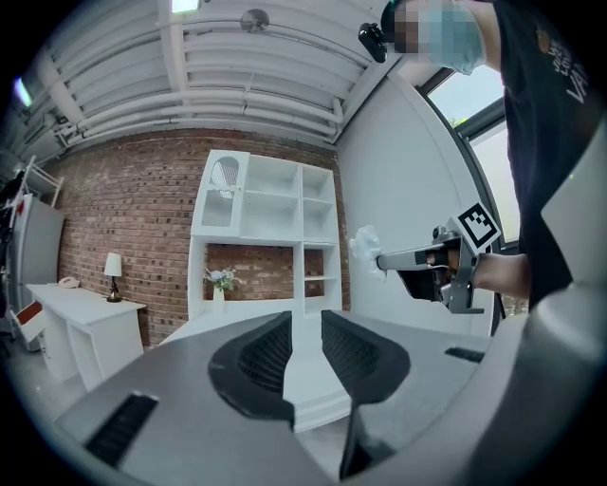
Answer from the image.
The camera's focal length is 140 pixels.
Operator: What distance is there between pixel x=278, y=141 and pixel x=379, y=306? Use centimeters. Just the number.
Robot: 196.1
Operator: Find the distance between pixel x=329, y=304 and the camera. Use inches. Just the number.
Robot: 43.4
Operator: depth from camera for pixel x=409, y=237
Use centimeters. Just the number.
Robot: 85.5
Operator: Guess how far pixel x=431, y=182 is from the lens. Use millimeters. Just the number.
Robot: 690
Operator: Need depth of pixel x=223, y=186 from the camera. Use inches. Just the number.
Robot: 33.0
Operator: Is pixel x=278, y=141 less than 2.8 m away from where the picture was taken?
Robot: Yes
